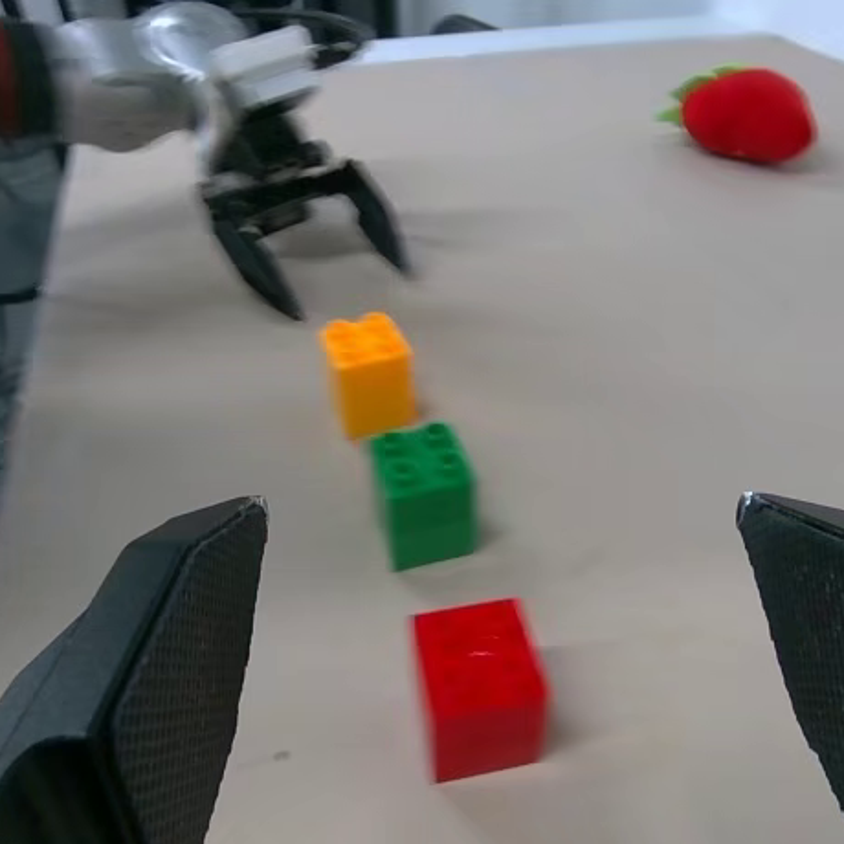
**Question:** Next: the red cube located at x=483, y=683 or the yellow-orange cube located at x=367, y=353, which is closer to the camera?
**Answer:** The red cube is closest.

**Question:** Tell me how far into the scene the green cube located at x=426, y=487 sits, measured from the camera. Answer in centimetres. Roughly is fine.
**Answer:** Approximately 23 centimetres.

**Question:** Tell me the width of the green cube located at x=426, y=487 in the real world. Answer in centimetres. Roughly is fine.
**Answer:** Around 3 centimetres across.

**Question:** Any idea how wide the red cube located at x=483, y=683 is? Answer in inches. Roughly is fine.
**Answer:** The red cube located at x=483, y=683: about 1 inch.

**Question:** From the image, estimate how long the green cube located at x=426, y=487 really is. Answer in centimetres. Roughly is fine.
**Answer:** Roughly 5 centimetres at its longest.

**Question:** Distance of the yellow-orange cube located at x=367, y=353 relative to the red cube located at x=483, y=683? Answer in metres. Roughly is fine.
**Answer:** My estimate is 0.15 metres.

